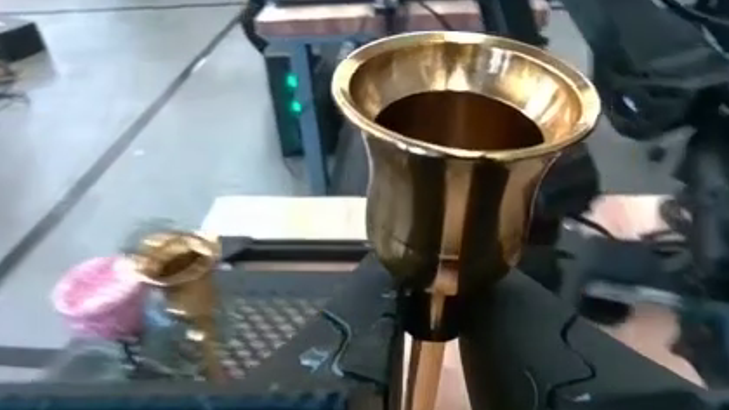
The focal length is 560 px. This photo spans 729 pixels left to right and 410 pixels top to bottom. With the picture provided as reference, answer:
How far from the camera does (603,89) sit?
0.36 m

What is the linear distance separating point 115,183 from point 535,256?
89.50 inches

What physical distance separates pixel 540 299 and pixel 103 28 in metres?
4.64

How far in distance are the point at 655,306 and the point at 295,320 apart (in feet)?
0.75

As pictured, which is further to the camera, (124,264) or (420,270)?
(124,264)

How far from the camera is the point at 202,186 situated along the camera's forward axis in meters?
2.38

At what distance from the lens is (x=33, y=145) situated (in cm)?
278.1

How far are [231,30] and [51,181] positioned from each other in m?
1.86

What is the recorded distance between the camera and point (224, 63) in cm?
341.5

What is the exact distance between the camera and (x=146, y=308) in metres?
0.38

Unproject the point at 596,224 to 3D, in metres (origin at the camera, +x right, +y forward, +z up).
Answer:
(0.260, 0.626, -0.022)

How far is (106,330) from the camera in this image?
38.0cm

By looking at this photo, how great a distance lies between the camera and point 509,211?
3.02 inches

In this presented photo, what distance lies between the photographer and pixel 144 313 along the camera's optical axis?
15.20 inches

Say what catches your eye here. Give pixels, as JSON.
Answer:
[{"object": "brass holder", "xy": [459, 152]}]

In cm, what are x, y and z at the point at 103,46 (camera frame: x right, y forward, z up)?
(-178.2, 382.7, 108.6)

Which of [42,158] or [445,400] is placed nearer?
[445,400]

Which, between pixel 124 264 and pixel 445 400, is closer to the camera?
pixel 124 264
